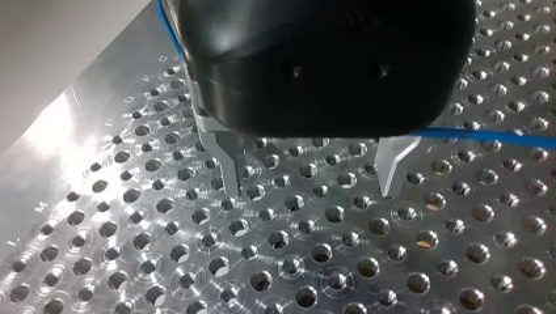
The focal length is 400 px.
Going by depth from the camera, is the spot at pixel column 377, row 257 the nearer one relative to the spot at pixel column 262, row 174? Reply YES or NO.
YES

From the camera's viewpoint, is the spot at pixel column 92, row 81 closer in than the spot at pixel column 445, row 247? Reply YES or NO.
NO

Which one is farther, camera-wise: the spot at pixel column 160, row 96 or the spot at pixel column 349, row 271?
The spot at pixel column 160, row 96 is the farther one.

the depth at the spot at pixel column 491, row 196?
About 7.0 inches.

How far from the spot at pixel column 160, row 96 is the spot at pixel column 92, row 81?
It's about 2.1 inches.

